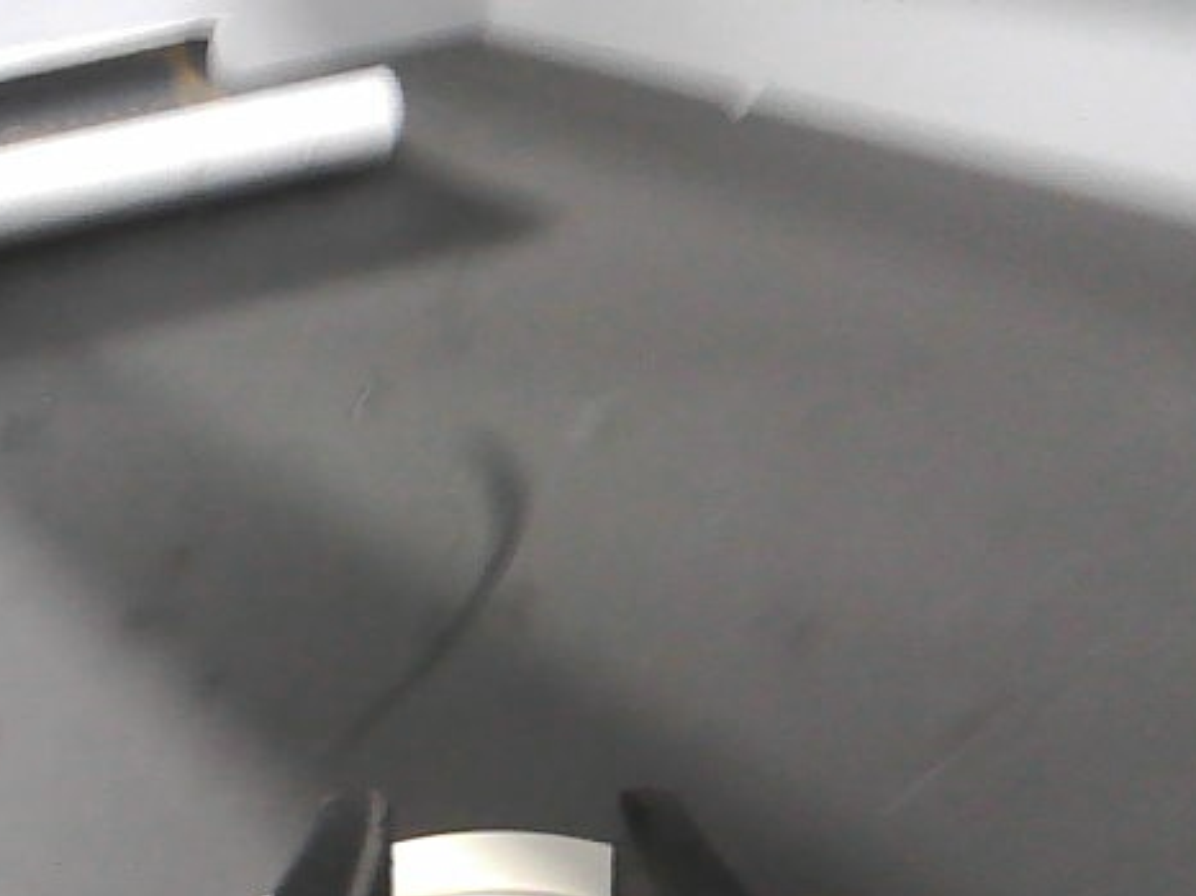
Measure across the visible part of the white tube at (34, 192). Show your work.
Actual size ~ 4.0 cm
Edges: (23, 142), (43, 232)
Size in pixels = sqrt((43 - 23)**2 + (232 - 142)**2) = 92 px
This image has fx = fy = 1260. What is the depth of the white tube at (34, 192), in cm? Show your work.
Distance = focal length * actual size / size in pixels = 1260 * 4.0 / 92 = 54.8 cm
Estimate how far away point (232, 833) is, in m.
0.29
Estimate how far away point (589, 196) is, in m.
0.66
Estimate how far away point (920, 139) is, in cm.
72.8
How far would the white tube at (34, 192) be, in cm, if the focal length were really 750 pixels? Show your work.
Distance = focal length * actual size / size in pixels = 750 * 4.0 / 92 = 32.6 cm
